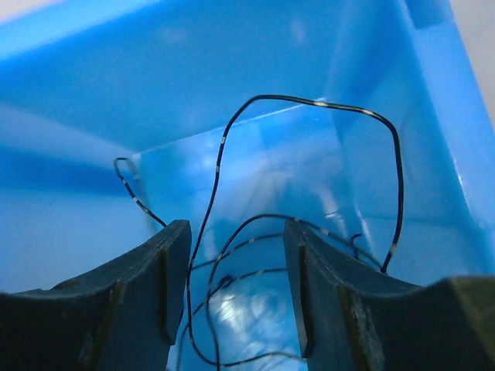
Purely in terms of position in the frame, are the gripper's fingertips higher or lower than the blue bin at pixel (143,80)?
lower
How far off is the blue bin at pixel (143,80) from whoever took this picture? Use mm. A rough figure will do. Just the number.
123
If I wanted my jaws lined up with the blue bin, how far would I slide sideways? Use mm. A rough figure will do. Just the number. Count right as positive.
-37
